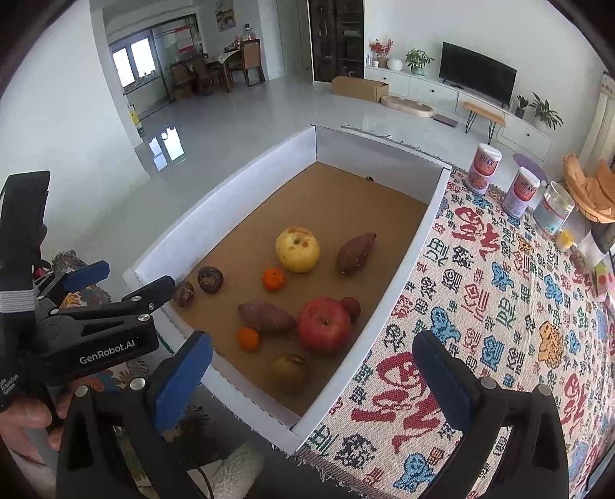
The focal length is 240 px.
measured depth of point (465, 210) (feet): 1.4
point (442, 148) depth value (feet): 5.2
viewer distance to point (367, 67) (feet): 6.8
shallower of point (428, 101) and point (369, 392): point (369, 392)
